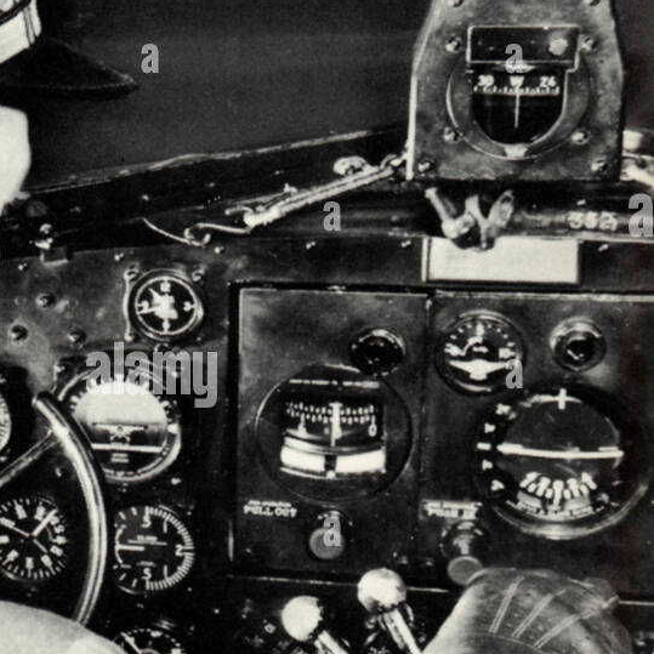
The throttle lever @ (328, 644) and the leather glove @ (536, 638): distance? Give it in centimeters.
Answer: It comes to 15.2 cm.
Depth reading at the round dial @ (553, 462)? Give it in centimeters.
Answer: 110.9 cm, roughly.
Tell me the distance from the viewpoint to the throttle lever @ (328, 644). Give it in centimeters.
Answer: 114.1 cm from the camera.
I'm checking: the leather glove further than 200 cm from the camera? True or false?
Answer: False
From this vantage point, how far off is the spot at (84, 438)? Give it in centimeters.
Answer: The spot at (84, 438) sits about 118.6 cm away.
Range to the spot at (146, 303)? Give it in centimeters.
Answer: Maybe 116.5 cm.
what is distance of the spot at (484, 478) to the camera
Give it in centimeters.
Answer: Estimated at 112.8 cm.
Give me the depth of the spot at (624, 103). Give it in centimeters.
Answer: The camera is 104.2 cm from the spot at (624, 103).
